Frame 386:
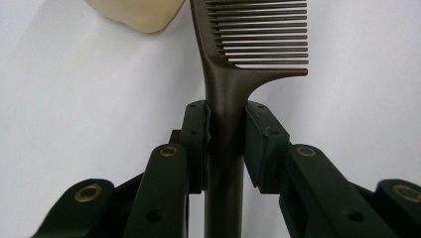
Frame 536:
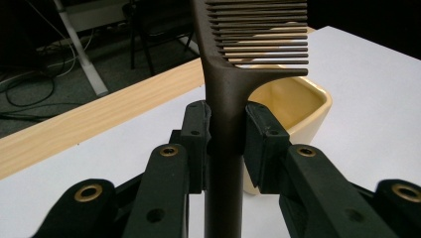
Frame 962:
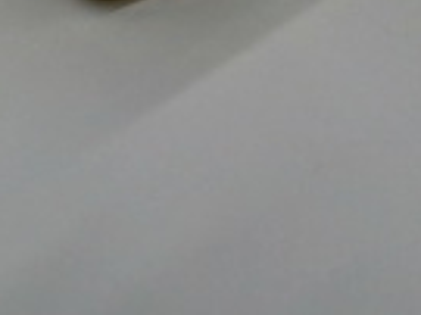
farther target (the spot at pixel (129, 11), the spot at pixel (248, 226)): The spot at pixel (129, 11).
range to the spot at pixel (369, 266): 20.5 centimetres.
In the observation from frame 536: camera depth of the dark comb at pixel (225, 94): 9.7 centimetres.
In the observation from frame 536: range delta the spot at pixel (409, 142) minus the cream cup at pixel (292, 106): 6.3 centimetres.
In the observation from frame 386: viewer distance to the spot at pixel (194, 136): 7.5 centimetres.
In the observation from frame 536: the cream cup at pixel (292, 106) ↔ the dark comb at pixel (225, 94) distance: 15.0 centimetres.
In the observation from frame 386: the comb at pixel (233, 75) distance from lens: 8.6 centimetres.
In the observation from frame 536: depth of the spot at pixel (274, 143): 7.7 centimetres.
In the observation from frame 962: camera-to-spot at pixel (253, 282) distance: 19.9 centimetres.
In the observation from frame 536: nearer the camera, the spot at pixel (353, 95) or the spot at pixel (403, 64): The spot at pixel (353, 95).
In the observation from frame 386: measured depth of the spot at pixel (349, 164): 14.7 centimetres.
